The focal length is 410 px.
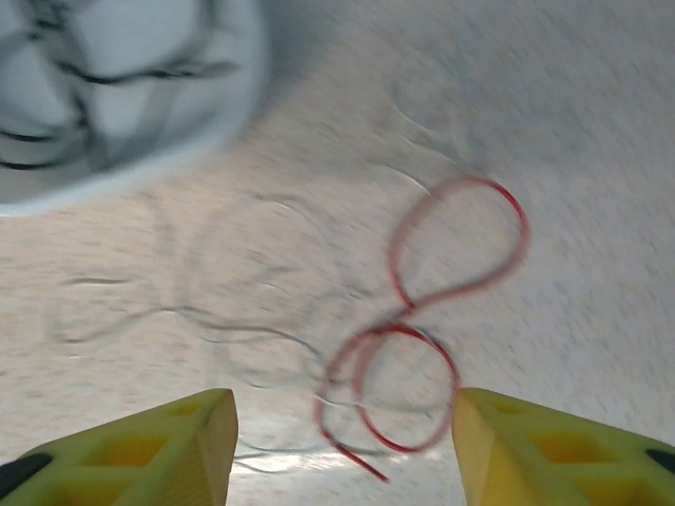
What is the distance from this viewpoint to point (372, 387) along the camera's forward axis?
0.810 ft

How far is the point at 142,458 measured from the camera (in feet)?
0.241

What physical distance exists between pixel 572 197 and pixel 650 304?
8.3cm

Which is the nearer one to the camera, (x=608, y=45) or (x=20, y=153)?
(x=20, y=153)

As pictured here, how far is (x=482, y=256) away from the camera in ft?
0.820

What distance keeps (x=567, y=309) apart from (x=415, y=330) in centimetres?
9.6

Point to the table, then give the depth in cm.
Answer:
[591, 127], 25.3 cm

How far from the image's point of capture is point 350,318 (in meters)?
0.246

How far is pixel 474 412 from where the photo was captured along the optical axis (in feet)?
0.265

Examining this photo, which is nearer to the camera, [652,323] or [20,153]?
[20,153]

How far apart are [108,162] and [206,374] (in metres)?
0.134

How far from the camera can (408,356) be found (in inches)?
9.76

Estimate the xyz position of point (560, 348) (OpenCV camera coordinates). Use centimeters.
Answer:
(13.6, 5.6, 25.3)

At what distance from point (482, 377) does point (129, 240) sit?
226 millimetres

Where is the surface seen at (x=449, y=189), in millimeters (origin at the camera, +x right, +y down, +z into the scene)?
(67, -41, 249)

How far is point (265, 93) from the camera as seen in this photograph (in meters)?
0.243

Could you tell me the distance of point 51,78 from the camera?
0.231m
